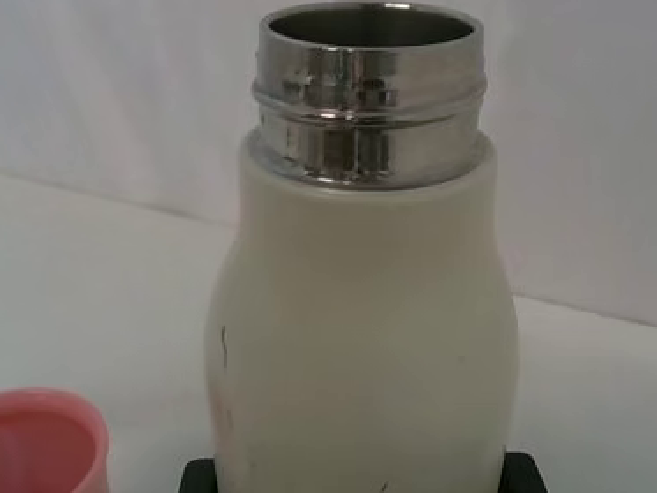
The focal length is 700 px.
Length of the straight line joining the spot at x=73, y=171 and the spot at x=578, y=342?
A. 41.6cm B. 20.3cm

A.

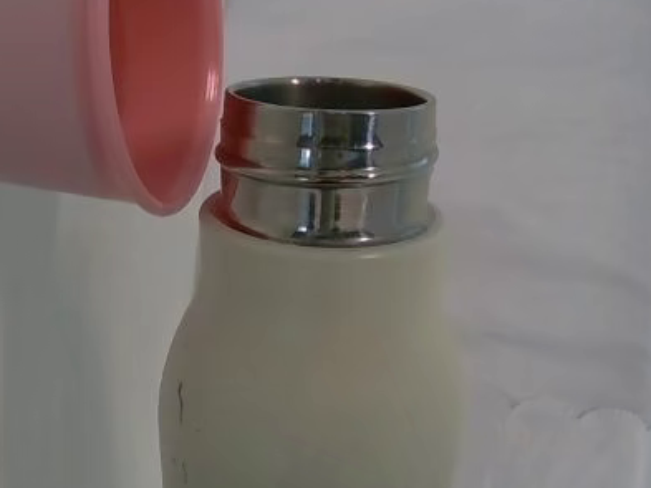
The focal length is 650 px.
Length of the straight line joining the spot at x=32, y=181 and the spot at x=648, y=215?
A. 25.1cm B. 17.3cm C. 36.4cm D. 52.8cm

C.

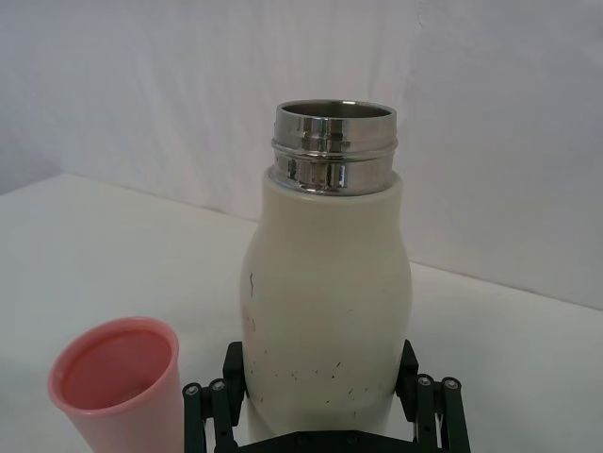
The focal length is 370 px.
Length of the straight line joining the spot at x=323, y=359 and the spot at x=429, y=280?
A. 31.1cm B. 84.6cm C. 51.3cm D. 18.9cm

A.

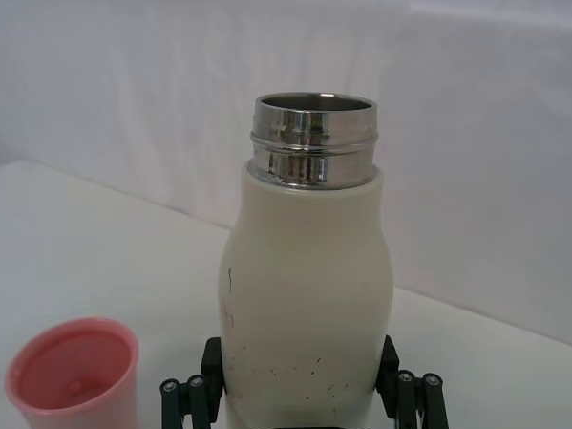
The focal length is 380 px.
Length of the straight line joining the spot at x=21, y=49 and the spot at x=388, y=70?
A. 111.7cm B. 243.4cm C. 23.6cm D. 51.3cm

D.

